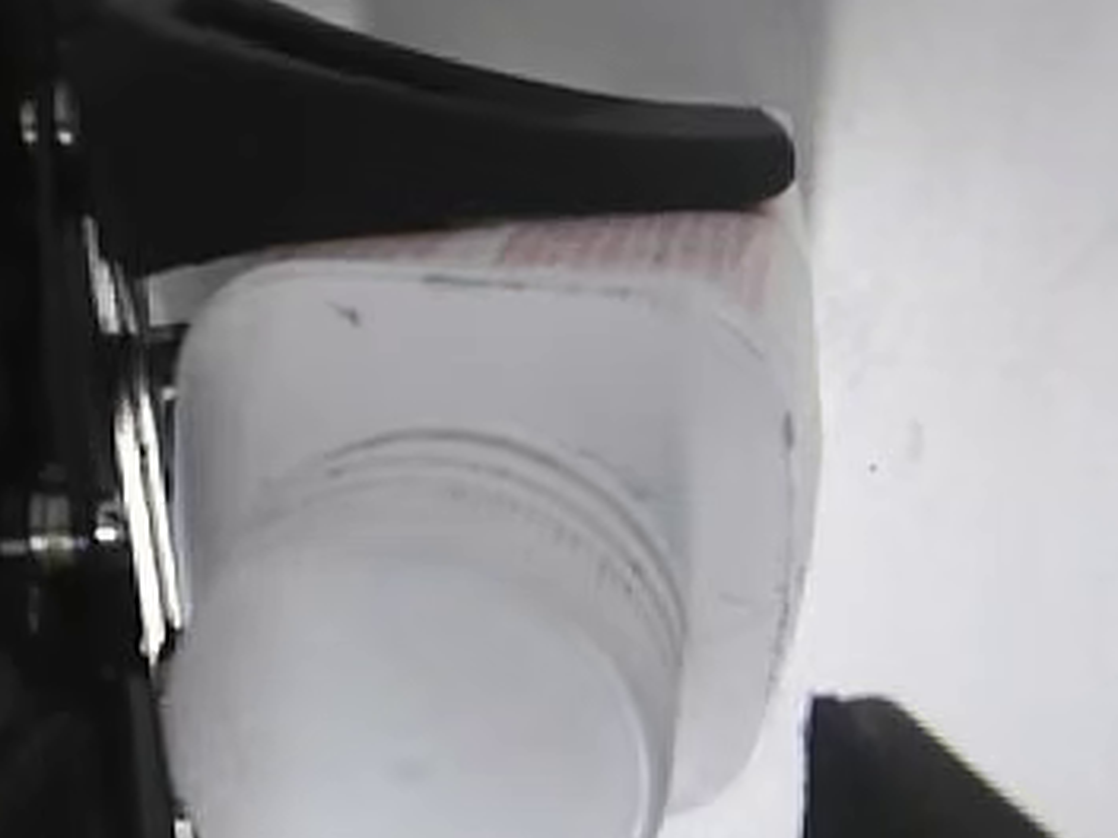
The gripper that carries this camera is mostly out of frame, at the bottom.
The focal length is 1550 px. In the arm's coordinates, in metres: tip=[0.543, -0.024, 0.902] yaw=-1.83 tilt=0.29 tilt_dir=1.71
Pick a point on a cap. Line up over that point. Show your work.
Cap: at (414, 760)
Spot straight below the gripper: (452, 821)
Gap right in the image ≈ -0.001 m
Gap up in the image ≈ 0.009 m
Image right, in the arm's axes = (cos(yaw), sin(yaw)) = (cos(-1.83), sin(-1.83)) = (-0.256, -0.967)
Image up, in the arm's axes = (-sin(yaw), cos(yaw)) = (0.967, -0.256)
Move = gap right · image right + gap up · image up = -0.001 · (-0.256, -0.967) + 0.009 · (0.967, -0.256) = (0.009, -0.001) m
Goal = tip + move = (0.543, -0.024) + (0.009, -0.001) = (0.552, -0.025) m
Length of the move = √(0.009² + (-0.001)²) = 0.009 m
Lined up already (within 0.02 m)? 0.009 < 0.02, so yes
